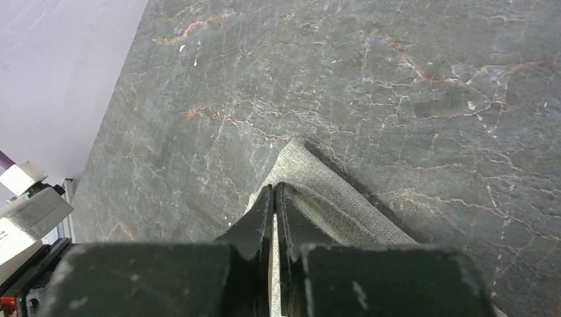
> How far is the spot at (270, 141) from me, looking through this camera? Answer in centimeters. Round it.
Approximately 21 centimeters.
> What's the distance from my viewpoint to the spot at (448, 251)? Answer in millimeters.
Approximately 34 millimeters.
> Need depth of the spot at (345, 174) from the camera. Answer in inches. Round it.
Approximately 7 inches.
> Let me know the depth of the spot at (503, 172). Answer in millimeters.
Approximately 119 millimeters.
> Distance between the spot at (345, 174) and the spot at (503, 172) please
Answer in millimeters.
Approximately 74 millimeters.
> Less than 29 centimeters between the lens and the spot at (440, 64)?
Yes.
